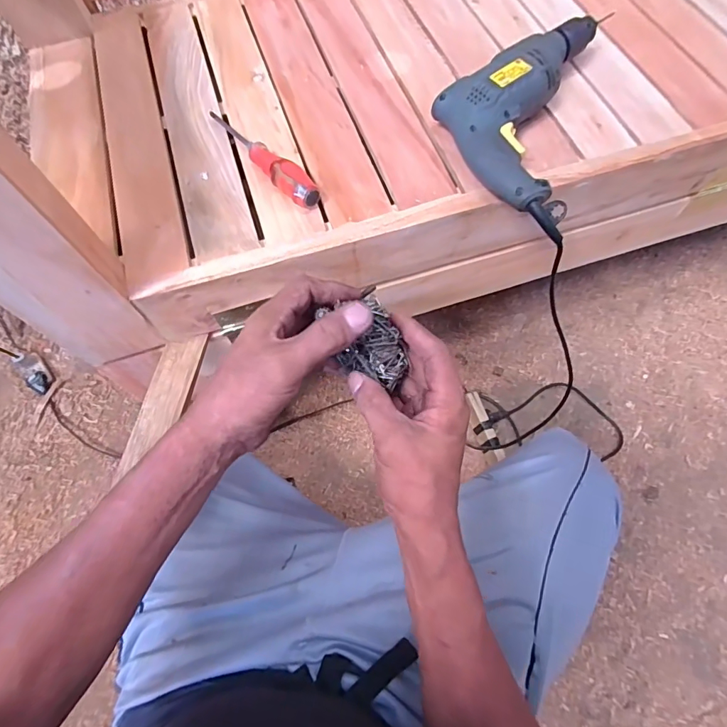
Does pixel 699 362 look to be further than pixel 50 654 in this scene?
Yes

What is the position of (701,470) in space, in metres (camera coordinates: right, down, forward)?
(0.648, 0.206, 0.852)

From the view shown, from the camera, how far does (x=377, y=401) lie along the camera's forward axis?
33.6cm

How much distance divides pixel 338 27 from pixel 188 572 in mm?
776

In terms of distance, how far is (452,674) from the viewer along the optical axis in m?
0.314

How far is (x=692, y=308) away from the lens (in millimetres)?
1013

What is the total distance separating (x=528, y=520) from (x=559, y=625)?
0.336 feet

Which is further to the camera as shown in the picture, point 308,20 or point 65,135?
point 308,20

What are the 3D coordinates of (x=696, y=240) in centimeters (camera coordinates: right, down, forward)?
(80.9, -29.8, 108.7)

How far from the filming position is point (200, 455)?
29.8 cm

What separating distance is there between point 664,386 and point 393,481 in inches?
34.44

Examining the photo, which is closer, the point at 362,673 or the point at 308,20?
the point at 362,673

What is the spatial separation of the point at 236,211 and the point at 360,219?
14.5 centimetres

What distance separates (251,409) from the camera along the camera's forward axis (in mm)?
299

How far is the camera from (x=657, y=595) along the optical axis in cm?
75.0

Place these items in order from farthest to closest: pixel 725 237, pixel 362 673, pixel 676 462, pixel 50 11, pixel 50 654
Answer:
pixel 725 237 > pixel 676 462 > pixel 50 11 > pixel 362 673 > pixel 50 654

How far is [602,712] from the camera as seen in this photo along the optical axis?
67.8 cm

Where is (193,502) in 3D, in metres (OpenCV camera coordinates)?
(-0.123, 0.100, 0.314)

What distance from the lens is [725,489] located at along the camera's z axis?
32.79 inches

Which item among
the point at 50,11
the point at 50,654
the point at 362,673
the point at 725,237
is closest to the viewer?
the point at 50,654

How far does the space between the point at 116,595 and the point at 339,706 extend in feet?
0.761

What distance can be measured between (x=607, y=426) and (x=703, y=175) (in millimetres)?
485

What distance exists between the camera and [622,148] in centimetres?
54.4
